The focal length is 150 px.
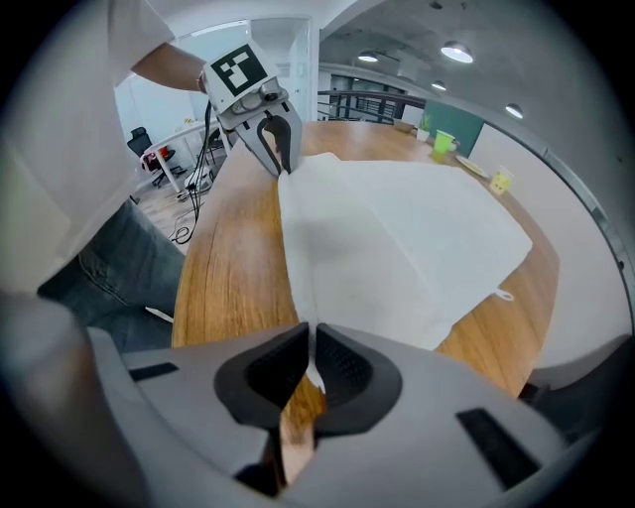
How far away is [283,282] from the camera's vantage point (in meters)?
0.134

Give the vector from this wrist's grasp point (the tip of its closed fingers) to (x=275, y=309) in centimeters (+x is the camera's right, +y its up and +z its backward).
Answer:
(-2.7, 0.3, -1.4)

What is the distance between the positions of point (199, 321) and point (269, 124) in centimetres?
29.4

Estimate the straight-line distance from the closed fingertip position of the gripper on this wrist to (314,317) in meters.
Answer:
0.018

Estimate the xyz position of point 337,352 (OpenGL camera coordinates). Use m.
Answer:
(0.013, -0.059, -0.076)

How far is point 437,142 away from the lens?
402mm

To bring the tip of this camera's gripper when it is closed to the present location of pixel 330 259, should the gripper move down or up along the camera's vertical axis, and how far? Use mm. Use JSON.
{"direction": "up", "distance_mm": 44}

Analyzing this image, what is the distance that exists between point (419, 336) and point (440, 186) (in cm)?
30.0

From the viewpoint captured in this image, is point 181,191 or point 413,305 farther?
point 181,191

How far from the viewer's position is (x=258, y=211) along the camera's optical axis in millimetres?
191

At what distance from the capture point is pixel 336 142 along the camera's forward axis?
0.370m

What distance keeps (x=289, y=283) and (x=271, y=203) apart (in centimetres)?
12.2

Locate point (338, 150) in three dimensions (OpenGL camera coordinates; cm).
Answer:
(5.8, 24.9, -32.8)

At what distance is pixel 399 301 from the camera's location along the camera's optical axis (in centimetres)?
12.7

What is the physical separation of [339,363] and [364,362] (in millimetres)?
22

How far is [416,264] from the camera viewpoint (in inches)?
5.67

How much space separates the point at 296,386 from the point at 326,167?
0.307 meters

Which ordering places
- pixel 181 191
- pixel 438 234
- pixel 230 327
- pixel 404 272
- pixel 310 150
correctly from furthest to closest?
pixel 181 191
pixel 310 150
pixel 438 234
pixel 404 272
pixel 230 327

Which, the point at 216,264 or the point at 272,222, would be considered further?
the point at 272,222

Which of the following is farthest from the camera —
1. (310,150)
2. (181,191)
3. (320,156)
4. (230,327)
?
(181,191)

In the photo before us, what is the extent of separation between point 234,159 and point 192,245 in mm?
276

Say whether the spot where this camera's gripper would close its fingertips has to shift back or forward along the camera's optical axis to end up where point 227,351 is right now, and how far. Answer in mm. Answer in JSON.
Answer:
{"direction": "back", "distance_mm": 48}

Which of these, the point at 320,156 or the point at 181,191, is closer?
the point at 320,156

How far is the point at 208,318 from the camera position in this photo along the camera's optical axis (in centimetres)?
11.2

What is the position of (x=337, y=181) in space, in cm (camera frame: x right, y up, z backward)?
(3.6, 11.3, -22.7)

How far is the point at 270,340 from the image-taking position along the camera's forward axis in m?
0.078

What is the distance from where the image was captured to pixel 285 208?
18.6cm
